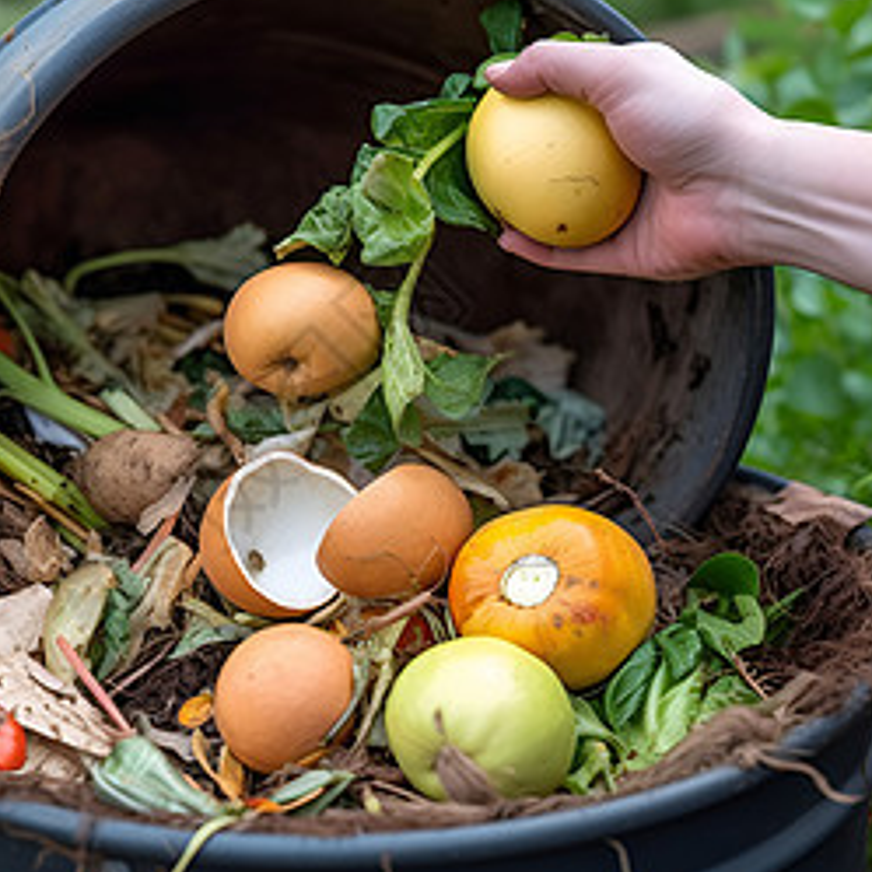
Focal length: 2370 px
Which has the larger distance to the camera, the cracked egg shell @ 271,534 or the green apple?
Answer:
the cracked egg shell
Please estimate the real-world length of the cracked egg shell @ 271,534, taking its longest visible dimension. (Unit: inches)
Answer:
~2.4 inches
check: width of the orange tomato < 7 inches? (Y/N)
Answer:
Y
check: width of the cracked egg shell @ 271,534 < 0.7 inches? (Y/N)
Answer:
N
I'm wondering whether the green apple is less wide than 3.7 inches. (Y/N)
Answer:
Y
